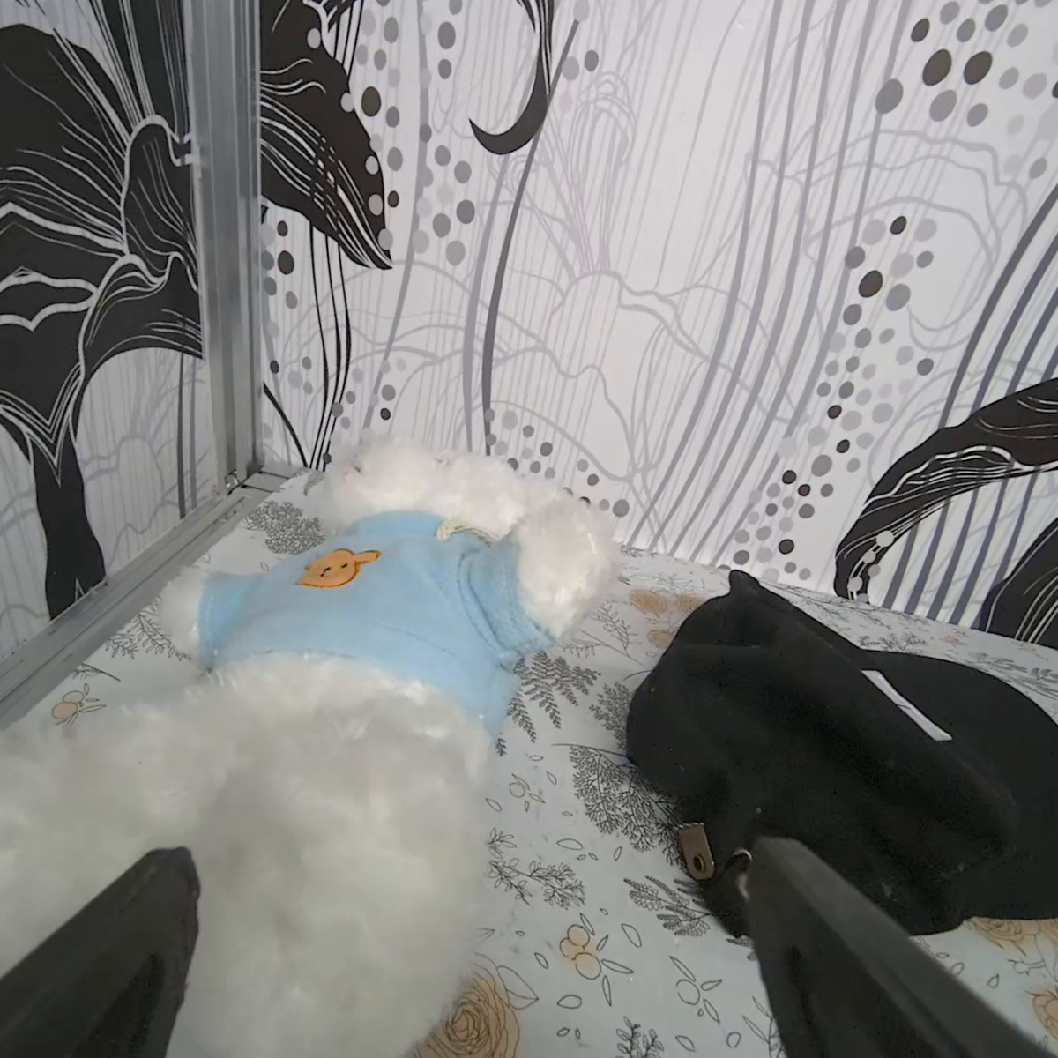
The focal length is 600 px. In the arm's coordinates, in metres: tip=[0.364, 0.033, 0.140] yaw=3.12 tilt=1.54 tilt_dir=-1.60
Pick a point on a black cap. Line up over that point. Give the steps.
Black cap: at (890, 758)
Spot straight below the gripper: (421, 1016)
Error right in the image: about 0.176 m
Error up in the image: about 0.101 m
Image right, in the arm's axes = (cos(yaw), sin(yaw)) = (cos(3.12), sin(3.12)) = (-1.000, 0.022)
Image up, in the arm's axes = (-sin(yaw), cos(yaw)) = (-0.022, -1.000)
Move = error right * image right + error up * image up = 0.176 * (-1.000, 0.022) + 0.101 * (-0.022, -1.000) = (-0.178, -0.097) m
Target = tip + move = (0.364, 0.033) + (-0.178, -0.097) = (0.186, -0.064) m
Length of the move = sqrt((-0.178)^2 + (-0.097)^2) = 0.203 m
Lined up already (within 0.02 m)? 0.203 >= 0.02, so no
